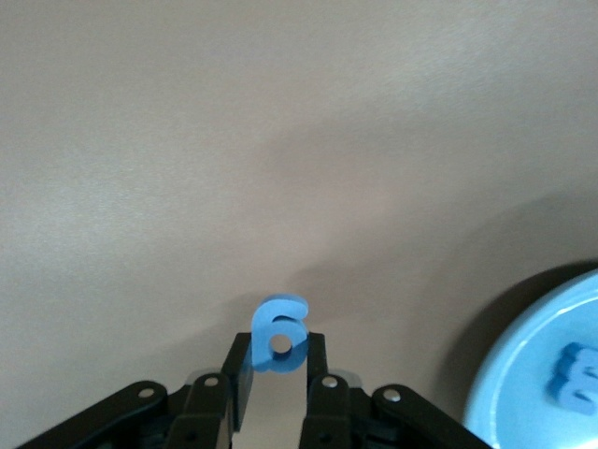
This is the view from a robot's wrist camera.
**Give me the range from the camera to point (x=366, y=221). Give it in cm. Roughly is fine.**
It's roughly 19 centimeters from the lens.

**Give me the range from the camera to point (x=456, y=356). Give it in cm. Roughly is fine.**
It's roughly 20 centimeters from the lens.

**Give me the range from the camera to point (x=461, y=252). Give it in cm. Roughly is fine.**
It's roughly 20 centimeters from the lens.

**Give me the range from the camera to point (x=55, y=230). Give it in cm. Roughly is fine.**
It's roughly 19 centimeters from the lens.

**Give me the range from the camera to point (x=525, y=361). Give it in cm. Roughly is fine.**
It's roughly 20 centimeters from the lens.

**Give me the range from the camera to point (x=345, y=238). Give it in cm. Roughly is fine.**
It's roughly 19 centimeters from the lens.

